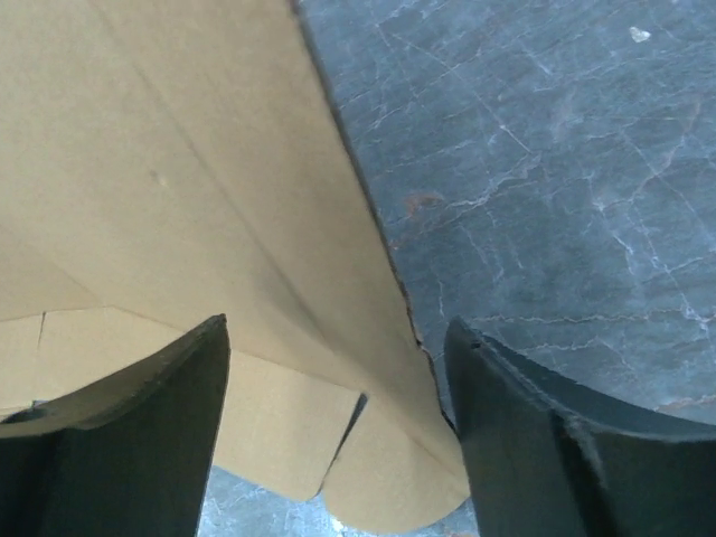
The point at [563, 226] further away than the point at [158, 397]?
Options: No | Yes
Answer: Yes
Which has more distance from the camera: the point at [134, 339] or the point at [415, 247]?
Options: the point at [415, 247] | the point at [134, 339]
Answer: the point at [134, 339]
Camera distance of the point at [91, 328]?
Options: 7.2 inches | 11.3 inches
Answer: 11.3 inches
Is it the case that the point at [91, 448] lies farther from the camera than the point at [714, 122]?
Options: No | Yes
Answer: No
